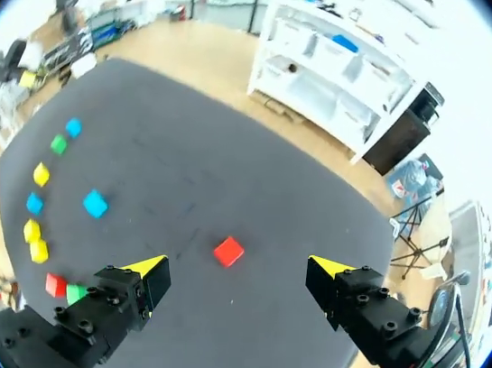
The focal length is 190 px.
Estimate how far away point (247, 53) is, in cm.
202.5
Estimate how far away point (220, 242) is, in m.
0.289
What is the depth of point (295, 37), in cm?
96.3
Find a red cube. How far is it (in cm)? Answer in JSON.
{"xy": [230, 250], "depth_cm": 25.8}
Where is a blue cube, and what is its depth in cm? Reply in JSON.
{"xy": [96, 205], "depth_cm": 24.8}
